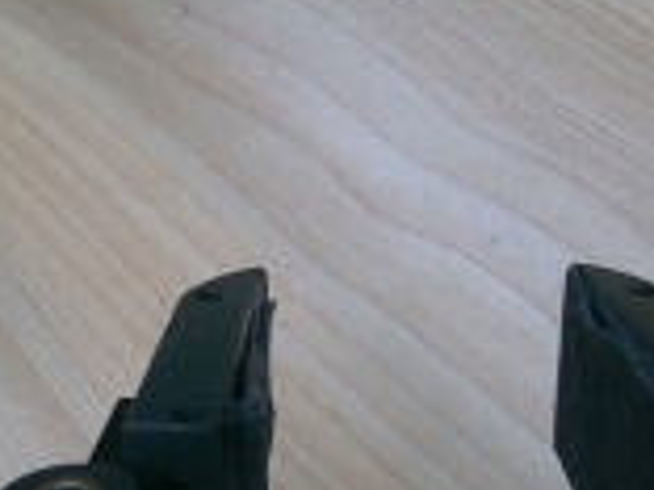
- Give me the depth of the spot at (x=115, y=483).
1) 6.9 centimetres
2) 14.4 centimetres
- 1
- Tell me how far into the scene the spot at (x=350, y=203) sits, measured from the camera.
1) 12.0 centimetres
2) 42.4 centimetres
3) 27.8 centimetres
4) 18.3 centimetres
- 4
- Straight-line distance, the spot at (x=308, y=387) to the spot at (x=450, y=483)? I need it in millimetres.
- 31 millimetres
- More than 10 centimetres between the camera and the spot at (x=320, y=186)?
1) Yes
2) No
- 1
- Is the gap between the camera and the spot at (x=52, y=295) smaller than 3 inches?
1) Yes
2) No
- 2
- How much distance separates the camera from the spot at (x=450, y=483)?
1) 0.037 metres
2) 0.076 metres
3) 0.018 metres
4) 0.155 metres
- 4
